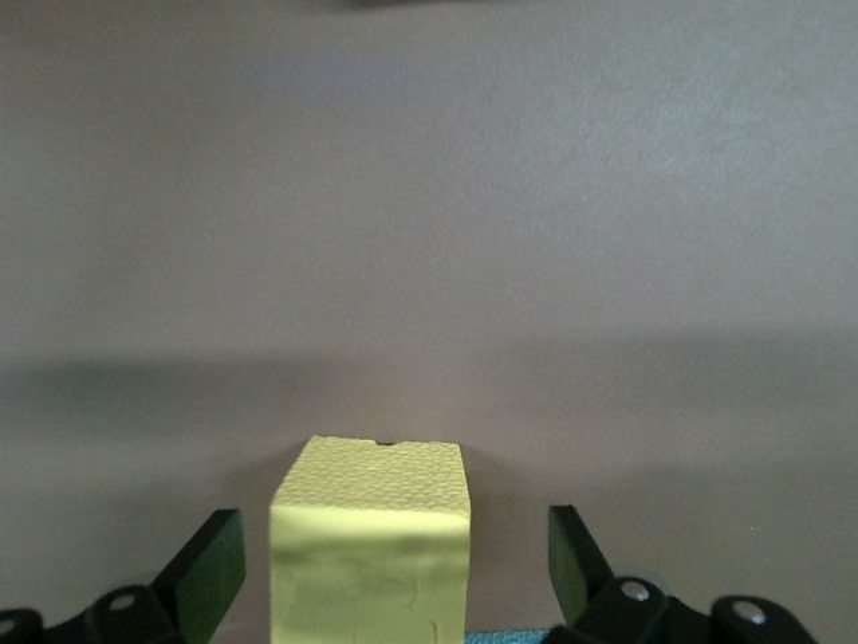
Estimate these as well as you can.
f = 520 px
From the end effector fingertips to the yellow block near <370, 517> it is 2 centimetres.
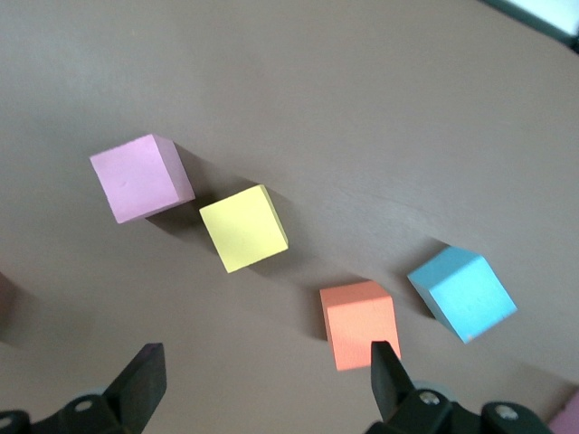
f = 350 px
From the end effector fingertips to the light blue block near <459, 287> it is 22 centimetres.
